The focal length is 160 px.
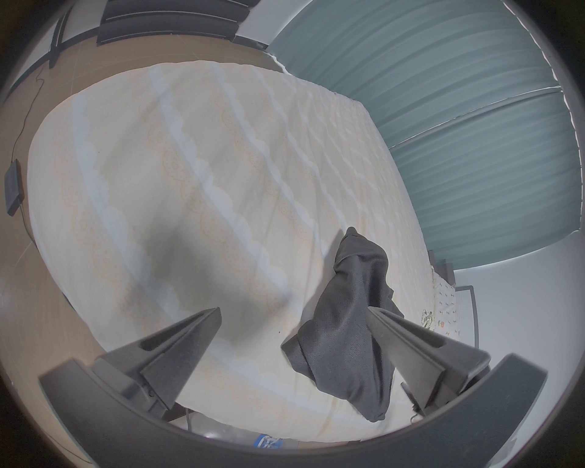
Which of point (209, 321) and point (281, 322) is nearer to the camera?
point (209, 321)

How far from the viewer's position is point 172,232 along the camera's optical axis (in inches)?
3.66

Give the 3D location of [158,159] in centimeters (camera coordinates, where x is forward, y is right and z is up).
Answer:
(8.9, -9.9, 5.6)

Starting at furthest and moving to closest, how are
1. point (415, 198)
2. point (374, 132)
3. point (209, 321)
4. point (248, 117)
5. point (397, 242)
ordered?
point (415, 198) > point (374, 132) > point (397, 242) > point (248, 117) > point (209, 321)

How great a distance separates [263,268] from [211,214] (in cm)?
6.3

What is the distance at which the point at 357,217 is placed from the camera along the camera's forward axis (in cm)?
27.7

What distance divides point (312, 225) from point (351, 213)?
4.35 inches

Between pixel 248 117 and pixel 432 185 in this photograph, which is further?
pixel 432 185

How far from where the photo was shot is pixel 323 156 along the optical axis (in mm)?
247

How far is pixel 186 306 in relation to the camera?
0.090 m

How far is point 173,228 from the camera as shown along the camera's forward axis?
9.4cm

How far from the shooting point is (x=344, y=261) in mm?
176

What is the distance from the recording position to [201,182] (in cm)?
11.2

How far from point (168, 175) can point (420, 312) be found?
98.8 cm

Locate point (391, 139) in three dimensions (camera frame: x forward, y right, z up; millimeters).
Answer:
(1143, 898, 853)

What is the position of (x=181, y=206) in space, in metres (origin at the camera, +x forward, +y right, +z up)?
(0.100, -0.080, 0.020)

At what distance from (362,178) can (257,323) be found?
0.369m

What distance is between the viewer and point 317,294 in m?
0.173

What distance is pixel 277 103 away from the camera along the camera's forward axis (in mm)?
196

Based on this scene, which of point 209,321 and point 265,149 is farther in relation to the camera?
point 265,149

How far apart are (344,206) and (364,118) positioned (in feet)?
2.633

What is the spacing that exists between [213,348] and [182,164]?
5.55 inches

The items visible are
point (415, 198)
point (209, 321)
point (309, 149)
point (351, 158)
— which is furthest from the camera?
point (415, 198)
